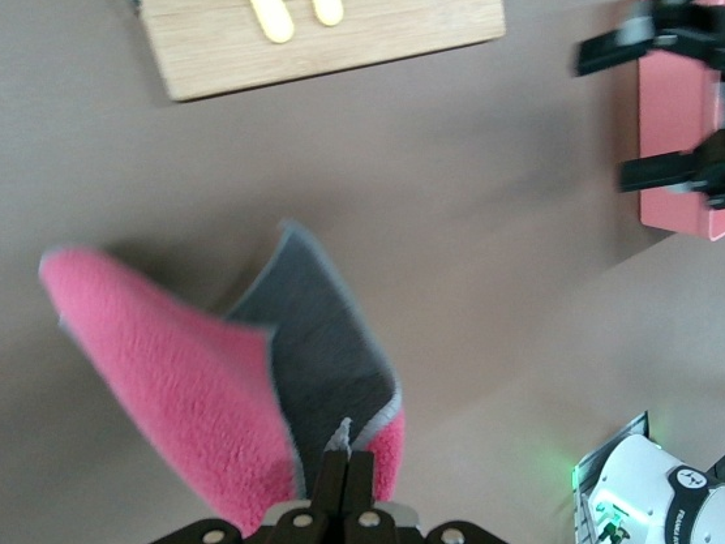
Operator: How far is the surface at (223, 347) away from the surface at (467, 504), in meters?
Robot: roughly 0.512 m
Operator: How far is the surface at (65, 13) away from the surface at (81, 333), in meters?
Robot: roughly 0.222 m
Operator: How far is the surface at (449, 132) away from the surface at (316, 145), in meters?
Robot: roughly 0.150 m
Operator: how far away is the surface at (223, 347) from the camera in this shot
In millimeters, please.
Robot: The depth is 258 mm.
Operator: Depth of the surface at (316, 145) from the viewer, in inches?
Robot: Close to 17.6 in.
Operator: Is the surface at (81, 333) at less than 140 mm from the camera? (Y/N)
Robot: N
